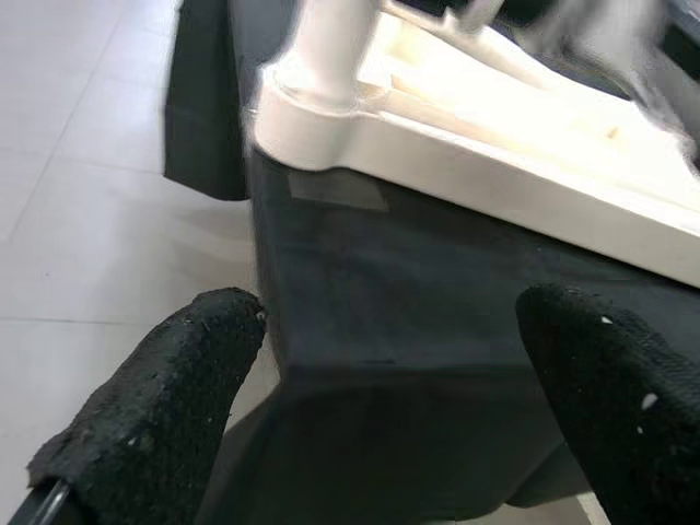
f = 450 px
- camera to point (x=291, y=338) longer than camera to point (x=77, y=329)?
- no
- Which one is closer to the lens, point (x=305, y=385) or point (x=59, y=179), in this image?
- Point (x=305, y=385) is closest.
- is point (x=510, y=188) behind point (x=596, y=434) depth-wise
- yes
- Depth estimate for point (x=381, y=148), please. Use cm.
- I'd estimate 27.2 centimetres.
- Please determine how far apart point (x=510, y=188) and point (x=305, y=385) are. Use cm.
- Just about 19.1 centimetres.
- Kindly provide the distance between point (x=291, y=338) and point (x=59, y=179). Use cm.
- That's roughly 112.4 centimetres.
